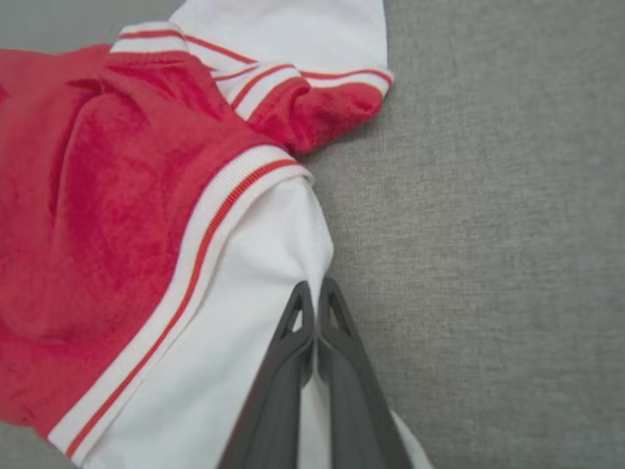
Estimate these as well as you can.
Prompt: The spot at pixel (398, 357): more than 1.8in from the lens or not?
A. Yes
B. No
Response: A

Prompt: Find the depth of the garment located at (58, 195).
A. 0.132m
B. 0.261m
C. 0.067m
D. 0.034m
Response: A

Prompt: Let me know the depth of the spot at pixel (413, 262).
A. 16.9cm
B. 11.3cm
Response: B

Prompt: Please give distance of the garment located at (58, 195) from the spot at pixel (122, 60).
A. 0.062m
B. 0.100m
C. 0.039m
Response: A

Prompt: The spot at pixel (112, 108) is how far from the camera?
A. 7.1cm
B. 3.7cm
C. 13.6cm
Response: C

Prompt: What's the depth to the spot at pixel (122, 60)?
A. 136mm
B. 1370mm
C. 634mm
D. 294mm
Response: A

